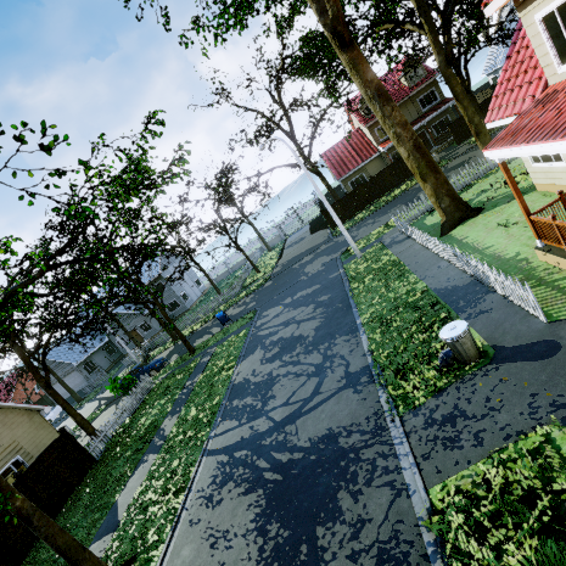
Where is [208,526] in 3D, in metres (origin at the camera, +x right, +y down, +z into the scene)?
(-1.90, 6.31, 9.85)

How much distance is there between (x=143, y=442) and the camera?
1819 cm

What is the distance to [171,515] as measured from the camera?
1136 centimetres

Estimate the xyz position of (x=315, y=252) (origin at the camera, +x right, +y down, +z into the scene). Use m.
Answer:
(2.98, -2.62, 34.43)

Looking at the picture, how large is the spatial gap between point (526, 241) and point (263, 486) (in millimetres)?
10725

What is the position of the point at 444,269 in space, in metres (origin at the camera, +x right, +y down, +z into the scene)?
(6.03, -0.47, 14.27)

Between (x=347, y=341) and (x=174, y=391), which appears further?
(x=174, y=391)

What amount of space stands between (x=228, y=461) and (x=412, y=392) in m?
6.33

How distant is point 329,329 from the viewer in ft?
54.5

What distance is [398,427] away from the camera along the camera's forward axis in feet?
28.2

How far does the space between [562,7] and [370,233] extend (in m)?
19.4

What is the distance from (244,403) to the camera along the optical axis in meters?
15.3

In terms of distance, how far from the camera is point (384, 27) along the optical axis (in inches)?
1019

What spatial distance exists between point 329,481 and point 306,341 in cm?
870

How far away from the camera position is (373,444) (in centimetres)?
870

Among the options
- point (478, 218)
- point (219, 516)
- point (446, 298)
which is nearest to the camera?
point (219, 516)

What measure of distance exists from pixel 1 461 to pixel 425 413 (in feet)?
70.9

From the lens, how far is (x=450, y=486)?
654 centimetres

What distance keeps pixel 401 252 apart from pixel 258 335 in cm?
925

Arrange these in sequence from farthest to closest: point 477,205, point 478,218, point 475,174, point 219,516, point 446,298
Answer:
point 475,174 > point 477,205 > point 478,218 > point 446,298 > point 219,516

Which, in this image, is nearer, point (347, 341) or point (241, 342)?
point (347, 341)

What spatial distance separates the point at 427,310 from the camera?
12123mm
